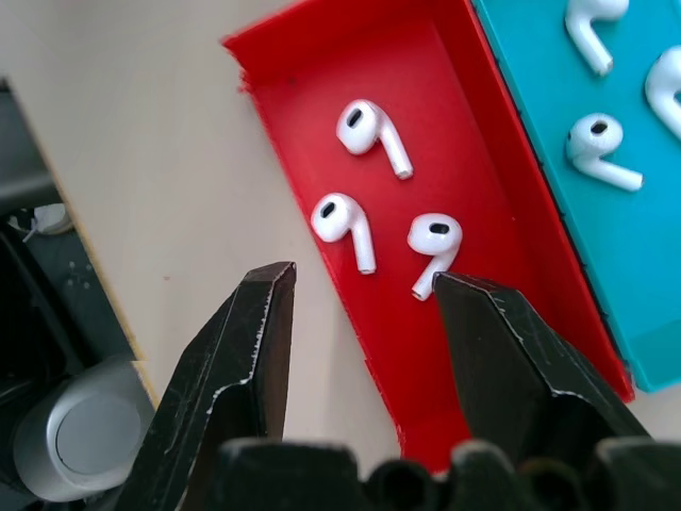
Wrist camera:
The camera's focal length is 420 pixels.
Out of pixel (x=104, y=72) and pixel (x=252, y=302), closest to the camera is pixel (x=252, y=302).
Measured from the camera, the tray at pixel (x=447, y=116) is 14.7 cm away.
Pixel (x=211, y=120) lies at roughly 15.5 cm from the camera.
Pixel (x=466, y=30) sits 12.0 cm from the camera.
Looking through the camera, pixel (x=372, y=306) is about 15.7 cm away.
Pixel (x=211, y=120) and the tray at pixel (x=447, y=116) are 8.5 cm apart.
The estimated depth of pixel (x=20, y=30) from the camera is 15.9 cm.
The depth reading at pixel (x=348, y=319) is 15.8 cm.
